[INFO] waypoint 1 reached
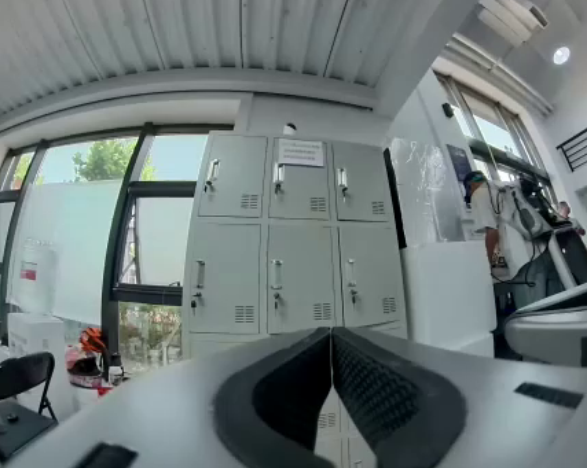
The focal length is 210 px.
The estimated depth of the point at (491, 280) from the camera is 78.5 centimetres.
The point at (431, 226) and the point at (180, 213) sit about 179.3 centimetres from each other.
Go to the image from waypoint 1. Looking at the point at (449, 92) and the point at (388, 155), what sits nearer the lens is the point at (388, 155).
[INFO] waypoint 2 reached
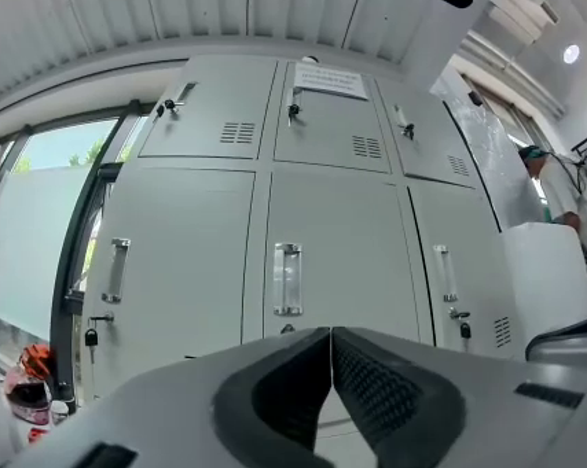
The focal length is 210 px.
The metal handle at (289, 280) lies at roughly 30.9 centimetres from the camera.
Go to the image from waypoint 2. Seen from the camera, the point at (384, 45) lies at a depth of 114.3 centimetres.
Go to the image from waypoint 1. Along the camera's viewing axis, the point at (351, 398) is 8.3 centimetres out.
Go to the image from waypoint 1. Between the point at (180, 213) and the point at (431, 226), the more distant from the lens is the point at (180, 213).
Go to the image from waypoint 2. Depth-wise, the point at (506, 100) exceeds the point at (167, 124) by 201.0 centimetres.
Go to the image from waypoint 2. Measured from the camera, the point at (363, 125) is 45.7 centimetres away.
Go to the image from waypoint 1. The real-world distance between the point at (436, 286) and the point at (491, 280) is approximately 40.4 centimetres.
